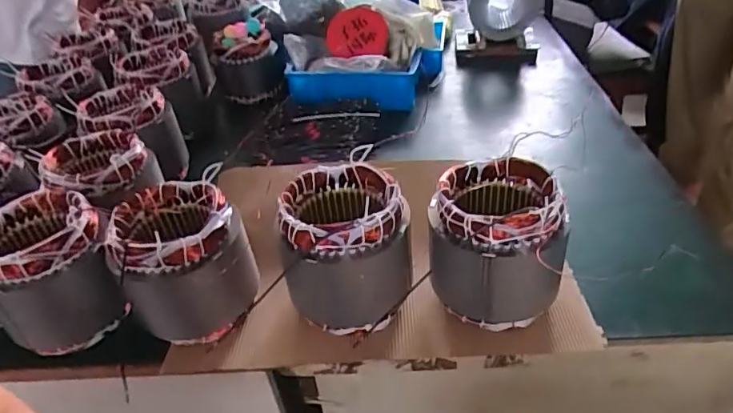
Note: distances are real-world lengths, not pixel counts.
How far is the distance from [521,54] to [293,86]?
1.925 ft

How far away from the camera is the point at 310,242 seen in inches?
22.05

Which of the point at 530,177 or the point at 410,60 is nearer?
the point at 530,177

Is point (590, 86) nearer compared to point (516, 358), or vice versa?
point (516, 358)

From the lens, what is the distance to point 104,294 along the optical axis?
0.67 m

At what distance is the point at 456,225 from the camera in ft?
1.87

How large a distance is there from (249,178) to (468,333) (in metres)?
0.42

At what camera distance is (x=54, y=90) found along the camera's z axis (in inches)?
39.91

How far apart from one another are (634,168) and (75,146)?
2.969ft

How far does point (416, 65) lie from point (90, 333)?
0.84 m

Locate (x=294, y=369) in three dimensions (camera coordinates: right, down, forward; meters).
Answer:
(-0.087, 0.195, 0.626)

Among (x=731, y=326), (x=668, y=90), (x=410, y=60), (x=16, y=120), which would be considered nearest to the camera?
(x=731, y=326)

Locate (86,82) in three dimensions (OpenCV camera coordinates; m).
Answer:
(-0.565, -0.249, 1.053)

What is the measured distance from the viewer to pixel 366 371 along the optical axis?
2.092 feet

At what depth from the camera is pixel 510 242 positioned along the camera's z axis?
1.807ft

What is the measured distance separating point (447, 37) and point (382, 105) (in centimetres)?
52.6

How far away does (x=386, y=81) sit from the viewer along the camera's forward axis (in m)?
1.10

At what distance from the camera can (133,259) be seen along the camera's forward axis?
1.871ft

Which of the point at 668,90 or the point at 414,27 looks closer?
the point at 414,27

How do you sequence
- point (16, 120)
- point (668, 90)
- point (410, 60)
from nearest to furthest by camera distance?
1. point (16, 120)
2. point (410, 60)
3. point (668, 90)

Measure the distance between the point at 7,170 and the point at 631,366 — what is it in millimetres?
914

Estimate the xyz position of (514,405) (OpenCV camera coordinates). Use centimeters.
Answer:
(20.0, 26.7, 70.3)

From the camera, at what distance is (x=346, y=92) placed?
112.7 cm
